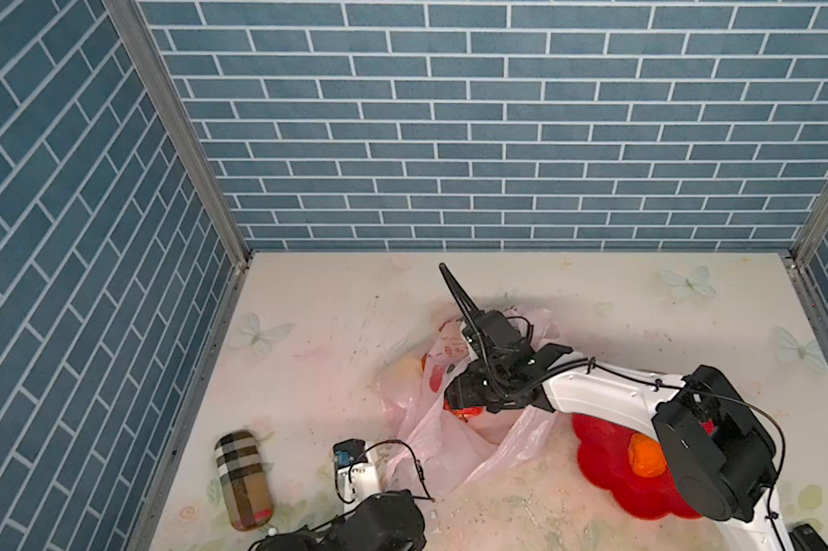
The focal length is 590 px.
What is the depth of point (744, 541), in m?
0.59
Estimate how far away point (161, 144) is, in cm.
99.8
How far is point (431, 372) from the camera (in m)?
0.92
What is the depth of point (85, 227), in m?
0.80
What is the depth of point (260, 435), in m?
0.96
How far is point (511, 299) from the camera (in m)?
1.15
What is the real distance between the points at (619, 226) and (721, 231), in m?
0.22
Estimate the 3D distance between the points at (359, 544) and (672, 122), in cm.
84.9
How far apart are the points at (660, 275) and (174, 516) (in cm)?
95.7
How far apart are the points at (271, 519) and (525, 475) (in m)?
0.39
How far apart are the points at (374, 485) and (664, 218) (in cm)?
80.3
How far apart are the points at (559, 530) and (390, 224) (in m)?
0.68
